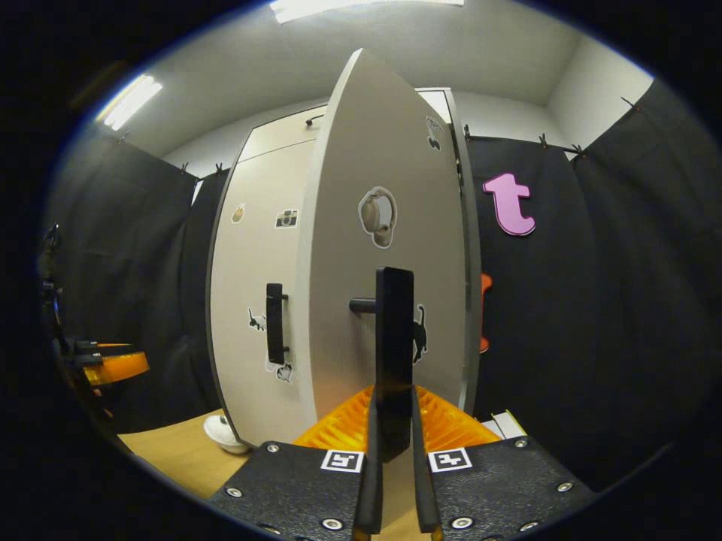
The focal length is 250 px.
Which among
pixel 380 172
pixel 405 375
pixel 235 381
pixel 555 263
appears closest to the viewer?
pixel 405 375

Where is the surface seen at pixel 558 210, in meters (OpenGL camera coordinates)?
(0.594, 0.218, -0.532)

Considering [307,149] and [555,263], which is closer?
[307,149]

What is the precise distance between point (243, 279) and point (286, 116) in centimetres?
33.6

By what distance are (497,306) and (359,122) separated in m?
0.59

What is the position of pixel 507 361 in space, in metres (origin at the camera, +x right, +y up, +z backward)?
(0.393, -0.284, -0.526)

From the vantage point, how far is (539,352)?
19.71 inches

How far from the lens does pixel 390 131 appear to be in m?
0.18

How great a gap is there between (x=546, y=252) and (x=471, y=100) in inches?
71.08

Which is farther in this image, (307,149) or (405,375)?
(307,149)

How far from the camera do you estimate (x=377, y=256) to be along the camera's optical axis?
0.15 metres

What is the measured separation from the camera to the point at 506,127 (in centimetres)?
123.6

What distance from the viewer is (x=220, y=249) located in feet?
1.09

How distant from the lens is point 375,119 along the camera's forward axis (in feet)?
0.55

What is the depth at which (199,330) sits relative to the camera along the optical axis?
74.7 cm

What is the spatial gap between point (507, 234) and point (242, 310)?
65.4 centimetres

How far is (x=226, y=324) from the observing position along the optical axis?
0.31 m

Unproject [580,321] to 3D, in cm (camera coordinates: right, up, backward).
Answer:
(63.8, -16.9, -47.0)

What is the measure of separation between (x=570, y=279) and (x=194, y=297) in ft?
4.18

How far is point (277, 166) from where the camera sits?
1.063 ft

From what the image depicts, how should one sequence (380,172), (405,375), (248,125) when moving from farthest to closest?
(248,125), (380,172), (405,375)

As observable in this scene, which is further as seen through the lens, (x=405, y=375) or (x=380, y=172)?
(x=380, y=172)
